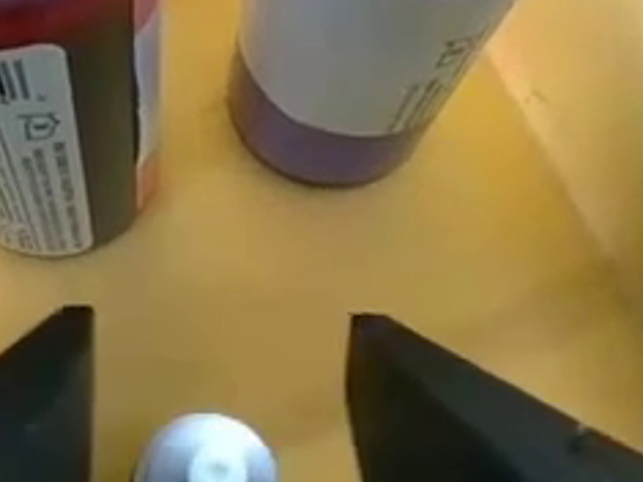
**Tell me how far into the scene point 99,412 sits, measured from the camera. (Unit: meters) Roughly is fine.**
0.13 meters

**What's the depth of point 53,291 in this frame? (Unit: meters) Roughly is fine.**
0.14 meters

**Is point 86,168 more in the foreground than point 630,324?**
yes

